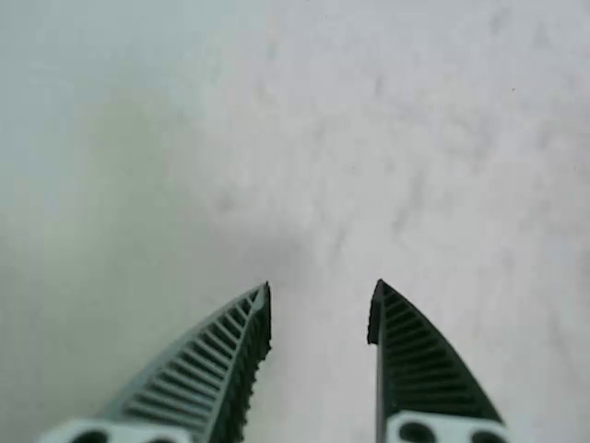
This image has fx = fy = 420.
Work out how far the spot at pixel x=237, y=385 is from the spot at pixel x=103, y=18. [inches]
Answer:
6.7 in
If I'm looking through this camera, how far away is the spot at pixel x=343, y=101? [inches]
Answer:
6.5 in
Please report the distance between the lens and the spot at pixel x=102, y=122. [inches]
Answer:
7.0 in
From the camera, how far is the spot at pixel x=204, y=152? [inches]
Answer:
6.7 in
From this vantage point, how far off is the spot at pixel x=265, y=220? [inches]
Answer:
6.4 in
